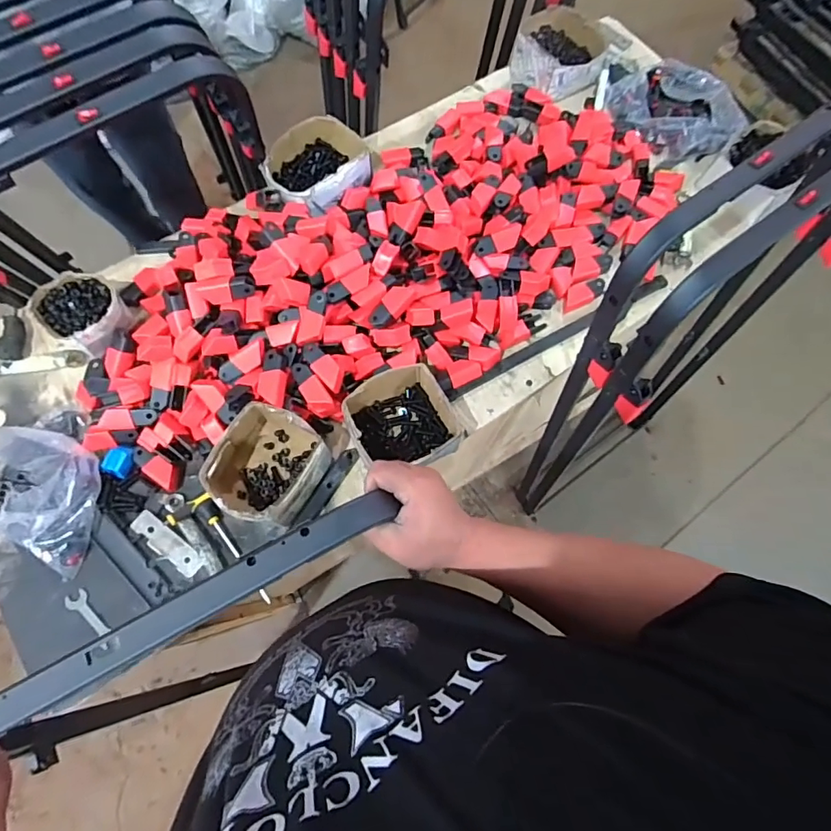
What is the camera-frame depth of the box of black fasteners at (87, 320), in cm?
81.0
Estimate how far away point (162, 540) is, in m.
0.729
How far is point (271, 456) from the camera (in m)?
0.696
